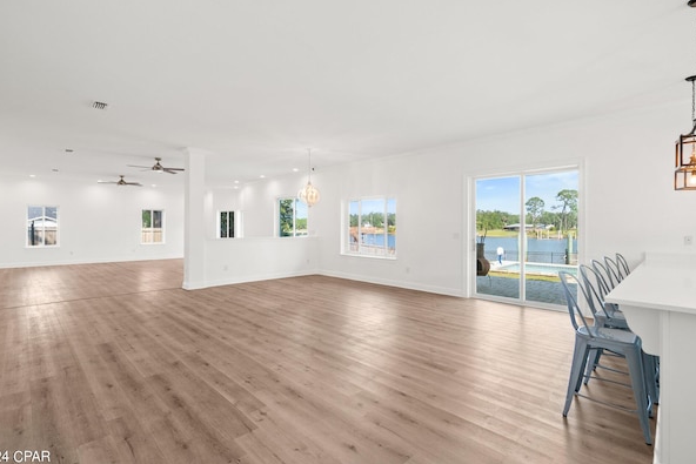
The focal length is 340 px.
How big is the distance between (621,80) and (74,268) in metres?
13.4

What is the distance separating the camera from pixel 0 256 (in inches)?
398

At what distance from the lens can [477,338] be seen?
401cm

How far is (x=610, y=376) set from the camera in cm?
311

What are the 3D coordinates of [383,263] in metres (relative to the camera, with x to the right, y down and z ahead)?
(0.82, 0.73, 7.79)

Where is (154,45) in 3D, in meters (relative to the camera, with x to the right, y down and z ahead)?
(-1.68, -1.62, 2.87)

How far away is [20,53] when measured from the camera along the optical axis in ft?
9.69

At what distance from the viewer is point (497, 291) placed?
6.15 metres

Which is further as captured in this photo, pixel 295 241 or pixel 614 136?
pixel 295 241

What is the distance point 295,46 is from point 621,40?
2.76 metres

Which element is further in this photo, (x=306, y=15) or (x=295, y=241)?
(x=295, y=241)

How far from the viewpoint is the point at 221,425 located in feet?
7.34

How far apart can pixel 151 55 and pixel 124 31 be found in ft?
1.35

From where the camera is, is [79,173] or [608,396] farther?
[79,173]

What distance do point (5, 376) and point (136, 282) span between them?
211 inches

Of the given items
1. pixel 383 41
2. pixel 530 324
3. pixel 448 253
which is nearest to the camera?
pixel 383 41

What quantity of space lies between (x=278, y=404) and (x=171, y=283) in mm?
6344

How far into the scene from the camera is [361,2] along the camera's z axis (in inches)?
92.1

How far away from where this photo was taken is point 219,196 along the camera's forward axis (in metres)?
13.9

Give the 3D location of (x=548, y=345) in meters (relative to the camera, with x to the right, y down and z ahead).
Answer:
(2.22, 1.26, 3.78)

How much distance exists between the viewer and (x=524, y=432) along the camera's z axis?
219 centimetres

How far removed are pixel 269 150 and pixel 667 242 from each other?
6.62 meters

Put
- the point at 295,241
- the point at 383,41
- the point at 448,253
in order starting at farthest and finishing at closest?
the point at 295,241
the point at 448,253
the point at 383,41
